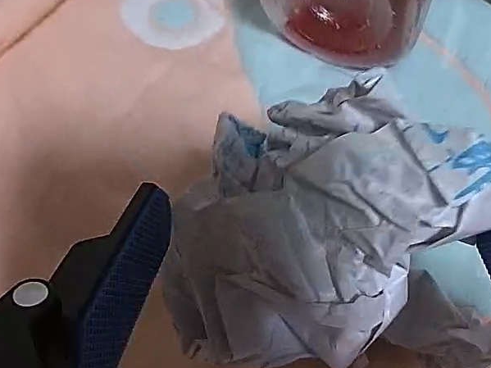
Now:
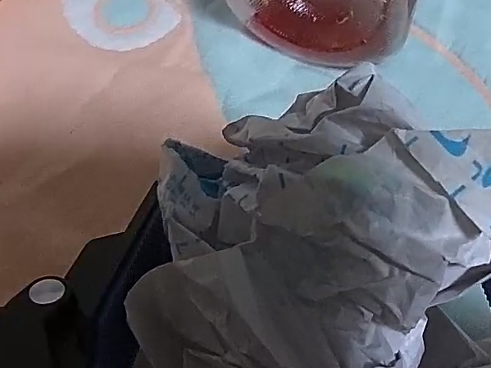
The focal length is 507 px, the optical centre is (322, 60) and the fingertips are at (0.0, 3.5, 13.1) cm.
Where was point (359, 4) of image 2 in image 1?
[374, 15]
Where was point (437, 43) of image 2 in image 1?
[444, 49]
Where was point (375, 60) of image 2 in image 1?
[387, 63]
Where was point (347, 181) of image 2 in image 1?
[357, 151]
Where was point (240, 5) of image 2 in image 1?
[275, 13]
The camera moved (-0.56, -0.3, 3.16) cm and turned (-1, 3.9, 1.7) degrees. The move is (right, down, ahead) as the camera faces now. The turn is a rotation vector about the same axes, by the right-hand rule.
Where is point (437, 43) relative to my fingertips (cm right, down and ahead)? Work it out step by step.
Match in image 1: (444, 49)
Lens distortion: small
With the camera's turn undone = (444, 49) rotated by (1, -3.9, -1.7) degrees = (408, 37)
Shift in x = 408 - 437 = -29 px
Pixels from centre = 408 - 322 = 86 px
Depth = (focal length * move right - pixels from centre * move ahead) / shift = (507 * (-0.56) - 86 * 3.16) / (-29) = (-283.92 - 271.76) / (-29) = -555.68 / (-29) = 19.2 cm
Right of the camera = (x - centre x) * depth / focal length = (437 - 322) * 19.2 / 507 = 4.4 cm
Down from the camera = (y - centre y) * depth / focal length = (43 - 60) * 19.2 / 507 = -0.6 cm
From the fingertips = (right, down, depth) - fingertips = (4.4, -0.6, 19.2) - (0.0, 3.5, 13.1) = (4.4, -4.1, 6.1) cm
Between the fingers? no
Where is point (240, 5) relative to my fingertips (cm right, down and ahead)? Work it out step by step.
Match in image 1: (275, 13)
Lens distortion: small
With the camera's turn undone = (275, 13) rotated by (1, -3.9, -1.7) degrees = (238, 6)
Shift in x = 238 - 240 = -2 px, too small to triangulate
Depth by eye: about 16.9 cm
Right of the camera = (x - centre x) * depth / focal length = (240 - 322) * 16.9 / 507 = -2.7 cm
Down from the camera = (y - centre y) * depth / focal length = (5 - 60) * 16.9 / 507 = -1.8 cm
From the fingertips = (right, down, depth) - fingertips = (-2.7, -1.8, 16.9) - (0.0, 3.5, 13.1) = (-2.7, -5.3, 3.8) cm
Between the fingers? no
